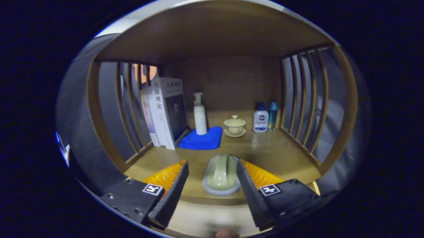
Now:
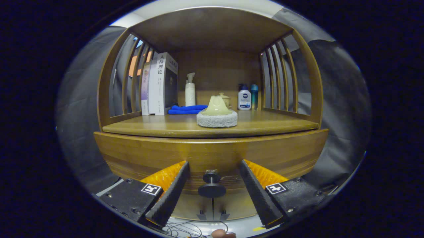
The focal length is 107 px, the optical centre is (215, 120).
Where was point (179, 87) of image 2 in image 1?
[187, 108]
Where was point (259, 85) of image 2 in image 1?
[279, 102]
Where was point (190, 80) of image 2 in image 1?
[198, 102]
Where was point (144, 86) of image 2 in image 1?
[148, 120]
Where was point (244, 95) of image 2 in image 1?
[261, 117]
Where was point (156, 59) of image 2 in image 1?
[150, 87]
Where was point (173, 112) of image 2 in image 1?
[184, 147]
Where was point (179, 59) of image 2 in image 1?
[182, 72]
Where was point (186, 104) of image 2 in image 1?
[197, 130]
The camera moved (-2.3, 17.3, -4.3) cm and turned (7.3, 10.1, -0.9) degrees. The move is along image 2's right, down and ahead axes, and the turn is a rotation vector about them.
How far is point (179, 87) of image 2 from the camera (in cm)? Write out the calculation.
Match in image 1: (187, 108)
Lens distortion: too large to triangulate
Depth by eye ≈ 47.3 cm
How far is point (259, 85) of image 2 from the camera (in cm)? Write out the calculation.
Match in image 1: (279, 102)
Lens distortion: too large to triangulate
Depth by eye ≈ 49.1 cm
